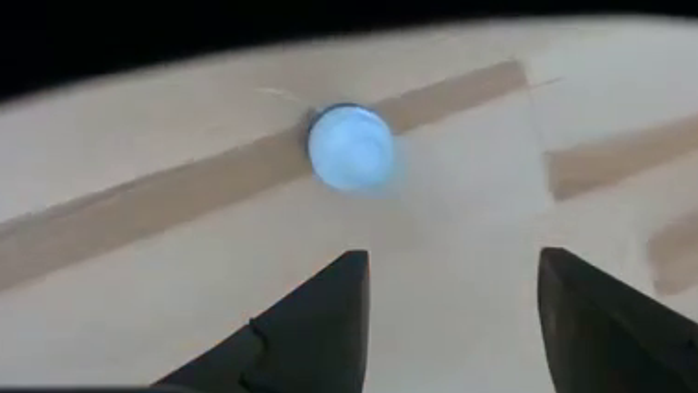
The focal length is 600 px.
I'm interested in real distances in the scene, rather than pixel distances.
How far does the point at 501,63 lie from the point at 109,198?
108 millimetres

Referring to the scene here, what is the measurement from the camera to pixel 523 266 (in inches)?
6.92

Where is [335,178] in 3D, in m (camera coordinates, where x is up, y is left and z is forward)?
(0.004, 0.003, 0.125)

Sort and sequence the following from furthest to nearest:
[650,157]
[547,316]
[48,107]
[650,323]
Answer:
1. [650,157]
2. [48,107]
3. [547,316]
4. [650,323]

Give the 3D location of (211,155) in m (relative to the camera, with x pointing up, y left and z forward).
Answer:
(0.011, 0.035, 0.157)

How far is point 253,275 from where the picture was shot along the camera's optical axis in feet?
0.544

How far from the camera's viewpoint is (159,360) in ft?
0.552

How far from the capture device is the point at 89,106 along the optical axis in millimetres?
151

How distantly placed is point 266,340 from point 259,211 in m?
0.091

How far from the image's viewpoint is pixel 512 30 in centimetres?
15.9

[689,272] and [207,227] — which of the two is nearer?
[207,227]

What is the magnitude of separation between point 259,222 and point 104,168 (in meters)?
0.040

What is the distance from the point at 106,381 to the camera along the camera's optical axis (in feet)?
0.551

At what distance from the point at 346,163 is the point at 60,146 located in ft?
0.251

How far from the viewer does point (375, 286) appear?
17.1cm

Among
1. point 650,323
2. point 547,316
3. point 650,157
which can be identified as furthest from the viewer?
point 650,157

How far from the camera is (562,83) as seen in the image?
0.164 m

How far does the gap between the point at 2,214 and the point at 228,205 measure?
0.054 meters

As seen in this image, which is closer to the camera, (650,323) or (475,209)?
(650,323)

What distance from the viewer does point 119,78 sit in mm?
150

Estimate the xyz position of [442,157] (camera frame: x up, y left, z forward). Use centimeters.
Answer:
(1.1, -2.6, 16.5)

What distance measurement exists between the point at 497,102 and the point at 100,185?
10.6 centimetres

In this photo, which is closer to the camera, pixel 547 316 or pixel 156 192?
pixel 547 316
